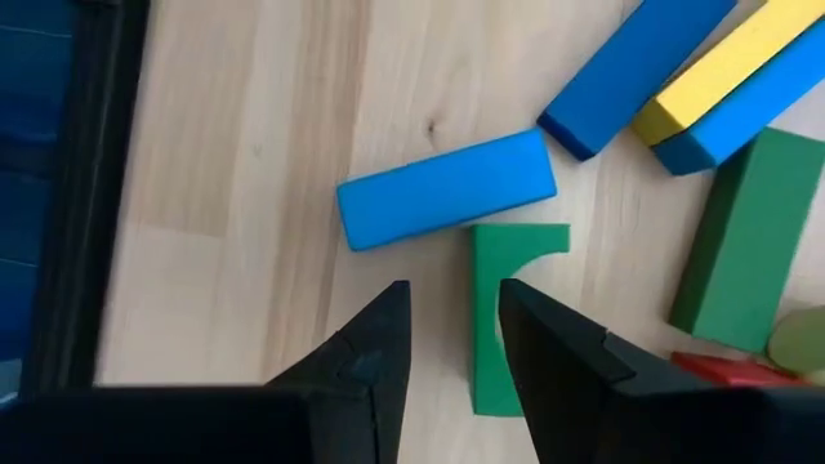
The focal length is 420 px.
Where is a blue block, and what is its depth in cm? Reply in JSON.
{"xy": [417, 199], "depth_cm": 14.5}
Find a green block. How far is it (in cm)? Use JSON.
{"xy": [735, 276], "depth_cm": 13.8}
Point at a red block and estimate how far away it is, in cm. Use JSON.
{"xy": [723, 371], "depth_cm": 13.1}
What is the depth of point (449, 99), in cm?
16.0
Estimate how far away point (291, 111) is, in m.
0.164
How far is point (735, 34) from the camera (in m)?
0.131
